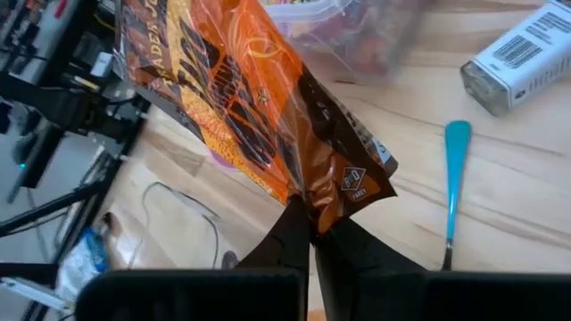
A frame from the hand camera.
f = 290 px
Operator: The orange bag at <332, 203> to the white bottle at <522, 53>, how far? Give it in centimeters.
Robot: About 23.3 cm, straight-line.
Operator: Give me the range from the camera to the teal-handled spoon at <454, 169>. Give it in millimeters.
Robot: That's 257 mm.
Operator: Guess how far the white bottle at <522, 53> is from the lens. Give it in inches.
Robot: It's 8.7 in away.
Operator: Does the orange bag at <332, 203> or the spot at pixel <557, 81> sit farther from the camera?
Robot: The more distant is the spot at pixel <557, 81>.
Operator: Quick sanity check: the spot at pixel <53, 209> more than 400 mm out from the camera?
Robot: Yes
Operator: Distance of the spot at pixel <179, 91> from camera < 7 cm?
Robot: No
